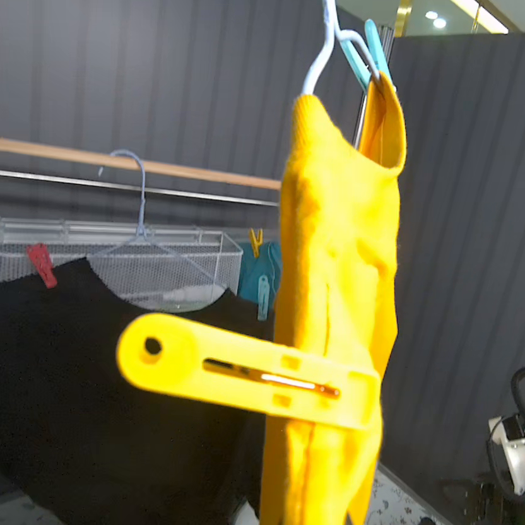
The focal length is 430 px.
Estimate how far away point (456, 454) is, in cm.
95.1
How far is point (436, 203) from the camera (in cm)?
94.3
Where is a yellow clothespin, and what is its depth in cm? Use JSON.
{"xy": [293, 373], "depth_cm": 8.2}
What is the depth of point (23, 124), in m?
0.608
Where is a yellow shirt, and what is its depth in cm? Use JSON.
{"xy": [318, 318], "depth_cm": 9.5}
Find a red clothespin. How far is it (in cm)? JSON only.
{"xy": [36, 252], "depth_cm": 53.6}
